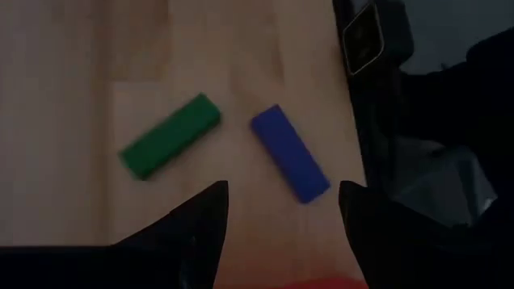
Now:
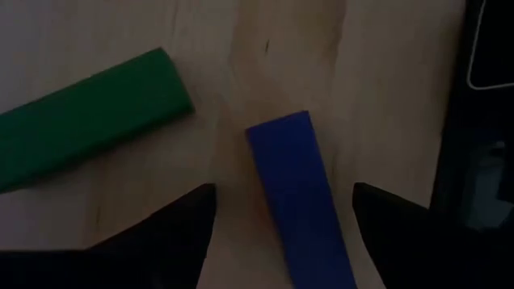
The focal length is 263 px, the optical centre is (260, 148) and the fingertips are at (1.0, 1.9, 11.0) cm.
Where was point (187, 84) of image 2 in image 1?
[217, 106]
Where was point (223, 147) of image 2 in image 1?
[238, 135]
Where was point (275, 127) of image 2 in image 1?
[263, 114]
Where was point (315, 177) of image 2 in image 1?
[289, 133]
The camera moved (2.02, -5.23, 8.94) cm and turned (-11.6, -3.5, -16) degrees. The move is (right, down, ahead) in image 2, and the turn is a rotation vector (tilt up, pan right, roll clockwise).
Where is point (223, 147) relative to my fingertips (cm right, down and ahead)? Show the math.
Same point in image 1: (238, 135)
Lens distortion: small
Without the rotation = (238, 135) rotated by (11.6, 3.5, 16) degrees = (266, 78)
Disparity in y = 78 - 147 = -69 px
Pixels from centre = 78 - 148 = -70 px
Depth = (focal length · move down - pixels from centre · move ahead) / disparity = (263 · (-5.23) - (-70) · 8.94) / (-69) = (-1375.49 - (-625.8)) / (-69) = -749.69 / (-69) = 10.9 cm
Right of the camera = (x - centre x) · depth / focal length = (223 - 260) · 10.9 / 263 = -1.5 cm
Down from the camera = (y - centre y) · depth / focal length = (147 - 148) · 10.9 / 263 = 0.0 cm
From the fingertips = (right, down, depth) - fingertips = (-1.5, 0.0, 10.9) - (1.0, 1.9, 11.0) = (-2.5, -1.9, -0.1) cm
Between the fingers? no
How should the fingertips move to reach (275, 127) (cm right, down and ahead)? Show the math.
Same point in image 1: (263, 114)
Lens distortion: small
Without the rotation = (263, 114) rotated by (11.6, 3.5, 16) degrees = (297, 63)
Disparity in y = 63 - 127 = -64 px
Pixels from centre = 63 - 148 = -85 px
Depth = (focal length · move down - pixels from centre · move ahead) / disparity = (263 · (-5.23) - (-85) · 8.94) / (-64) = (-1375.49 - (-759.9)) / (-64) = -615.59 / (-64) = 9.6 cm
Right of the camera = (x - centre x) · depth / focal length = (275 - 260) · 9.6 / 263 = 0.5 cm
Down from the camera = (y - centre y) · depth / focal length = (127 - 148) · 9.6 / 263 = -0.8 cm
From the fingertips = (right, down, depth) - fingertips = (0.5, -0.8, 9.6) - (1.0, 1.9, 11.0) = (-0.5, -2.7, -1.4) cm
Between the fingers? no
